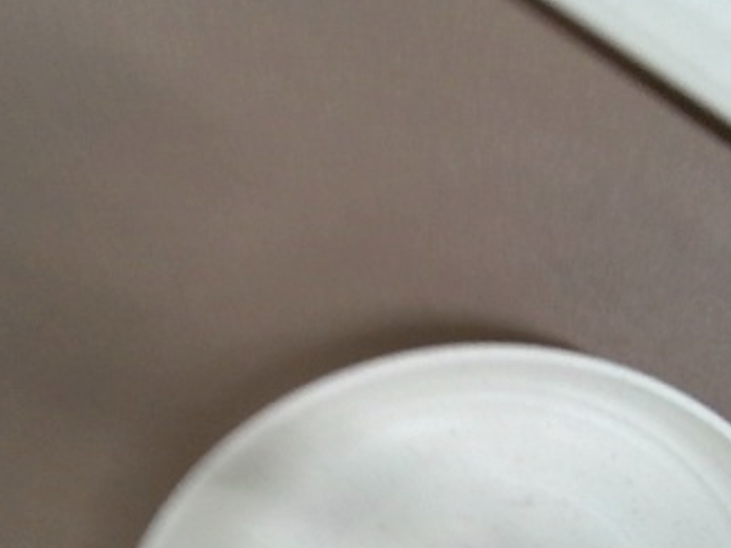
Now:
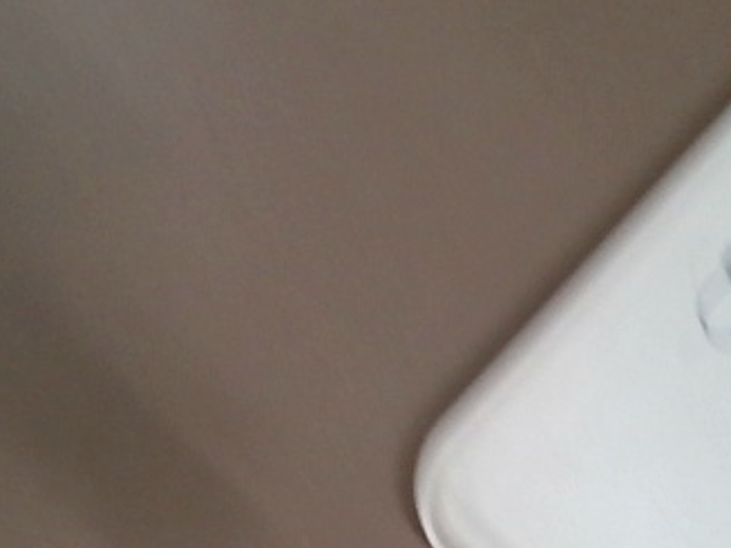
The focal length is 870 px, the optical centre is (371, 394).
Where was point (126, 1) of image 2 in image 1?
out of view
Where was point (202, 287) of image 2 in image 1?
out of view
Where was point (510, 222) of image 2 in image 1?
out of view
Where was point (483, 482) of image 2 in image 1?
out of view
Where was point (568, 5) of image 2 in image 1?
out of view
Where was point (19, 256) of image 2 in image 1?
out of view
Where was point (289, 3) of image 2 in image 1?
out of view
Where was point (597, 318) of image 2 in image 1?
out of view
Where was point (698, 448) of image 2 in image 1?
out of view
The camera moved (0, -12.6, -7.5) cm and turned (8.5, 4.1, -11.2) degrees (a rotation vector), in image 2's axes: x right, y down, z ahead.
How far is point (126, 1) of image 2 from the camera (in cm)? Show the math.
Match in image 1: out of view, so can't triangulate
Depth ≈ 27.9 cm
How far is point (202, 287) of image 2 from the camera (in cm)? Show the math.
Match in image 1: out of view, so can't triangulate
Depth ≈ 28.8 cm
